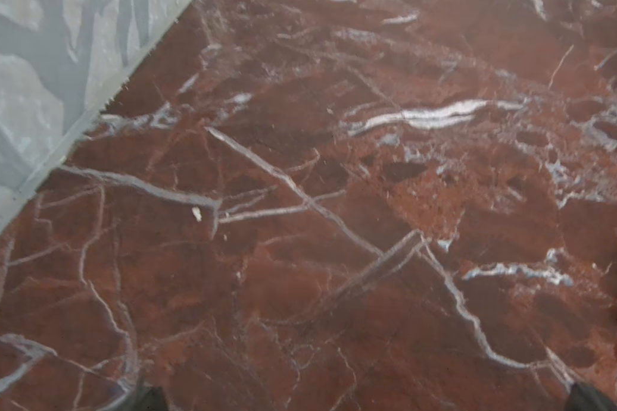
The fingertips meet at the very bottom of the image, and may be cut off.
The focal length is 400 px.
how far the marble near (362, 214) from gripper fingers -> Around 13.4 cm
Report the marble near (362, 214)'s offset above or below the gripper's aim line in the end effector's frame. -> 3.0 cm down
